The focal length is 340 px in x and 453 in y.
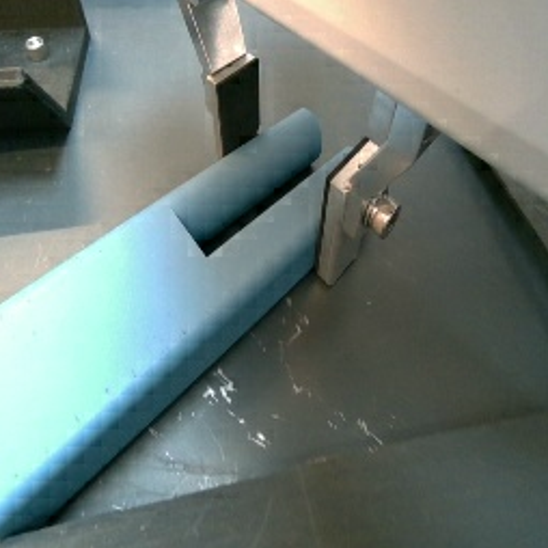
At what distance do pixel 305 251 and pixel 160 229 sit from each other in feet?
0.178

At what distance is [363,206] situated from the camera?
0.115 metres

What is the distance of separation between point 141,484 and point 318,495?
53mm

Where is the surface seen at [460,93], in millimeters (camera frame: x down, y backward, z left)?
(-25, -63, -35)

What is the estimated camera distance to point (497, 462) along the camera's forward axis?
9.1cm

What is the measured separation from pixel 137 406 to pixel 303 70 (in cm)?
17.7

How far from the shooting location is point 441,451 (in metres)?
0.097

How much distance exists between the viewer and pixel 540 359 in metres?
0.126

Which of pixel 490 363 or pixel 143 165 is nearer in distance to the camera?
pixel 490 363

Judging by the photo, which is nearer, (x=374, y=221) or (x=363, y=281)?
(x=374, y=221)

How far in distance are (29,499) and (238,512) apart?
0.054 metres

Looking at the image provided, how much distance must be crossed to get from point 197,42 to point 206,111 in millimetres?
54

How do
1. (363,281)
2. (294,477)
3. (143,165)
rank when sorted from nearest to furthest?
(294,477) → (363,281) → (143,165)

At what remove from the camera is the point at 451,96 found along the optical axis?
0.209 ft

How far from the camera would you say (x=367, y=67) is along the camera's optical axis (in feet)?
0.243

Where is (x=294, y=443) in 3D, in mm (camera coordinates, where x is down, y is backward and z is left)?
(41, -107, -7)

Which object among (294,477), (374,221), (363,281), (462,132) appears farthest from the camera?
(363,281)

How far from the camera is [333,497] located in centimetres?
8.6

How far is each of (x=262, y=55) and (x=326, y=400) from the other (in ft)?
0.569

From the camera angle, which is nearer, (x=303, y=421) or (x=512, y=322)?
(x=303, y=421)

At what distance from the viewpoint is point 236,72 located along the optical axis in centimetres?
13.6

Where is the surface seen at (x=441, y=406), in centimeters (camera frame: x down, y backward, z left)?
(3.4, -11.5, -5.7)

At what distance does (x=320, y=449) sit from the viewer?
0.350 ft
